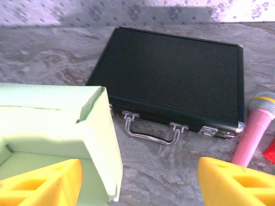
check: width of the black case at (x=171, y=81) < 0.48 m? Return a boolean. true
